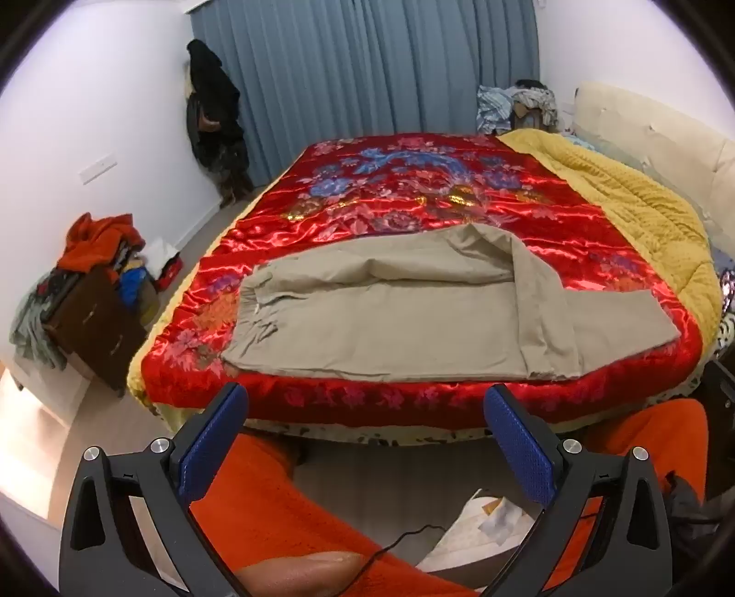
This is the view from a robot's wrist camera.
the point at (400, 69) z distance from camera ... 6 feet
the point at (539, 177) ↔ the point at (312, 109) distance ... 7 feet
the point at (238, 141) range from camera ... 7 feet
sensor-to-point at (312, 109) distance ... 7 feet
deeper of the point at (539, 177) and the point at (344, 297) ... The point at (539, 177)
Distance (the point at (472, 152), the point at (238, 141)) ... 7 feet
nearer the camera, the point at (406, 113) or the point at (472, 152) ... The point at (472, 152)
the point at (400, 69) distance from the point at (344, 297) ... 8 feet
